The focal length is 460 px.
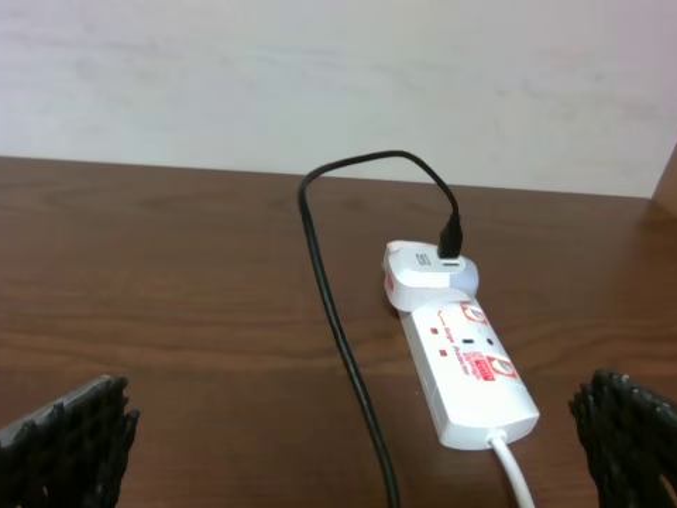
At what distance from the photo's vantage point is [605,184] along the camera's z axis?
26.55 inches

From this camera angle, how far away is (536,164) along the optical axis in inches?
25.49

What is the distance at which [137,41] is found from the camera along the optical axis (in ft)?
1.70

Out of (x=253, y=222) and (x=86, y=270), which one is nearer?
(x=86, y=270)

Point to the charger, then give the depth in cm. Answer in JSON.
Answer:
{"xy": [347, 352], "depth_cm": 34.5}

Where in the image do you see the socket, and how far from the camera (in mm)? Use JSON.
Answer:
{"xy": [467, 370], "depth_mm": 304}

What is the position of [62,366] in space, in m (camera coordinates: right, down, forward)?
(-0.188, 0.076, 0.312)

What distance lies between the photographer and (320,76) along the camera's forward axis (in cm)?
55.7

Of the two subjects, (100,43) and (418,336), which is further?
(100,43)

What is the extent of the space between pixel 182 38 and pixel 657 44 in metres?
0.59

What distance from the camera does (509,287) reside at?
44.4 centimetres

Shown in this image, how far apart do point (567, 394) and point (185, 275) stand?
1.070 feet

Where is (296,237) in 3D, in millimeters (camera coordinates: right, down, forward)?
(-44, -17, 486)

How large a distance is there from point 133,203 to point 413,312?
350 millimetres

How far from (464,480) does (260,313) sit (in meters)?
0.20

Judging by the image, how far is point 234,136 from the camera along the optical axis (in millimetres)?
586

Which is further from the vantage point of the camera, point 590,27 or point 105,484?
point 590,27

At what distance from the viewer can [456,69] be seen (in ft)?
1.86

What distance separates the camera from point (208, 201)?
0.54 m
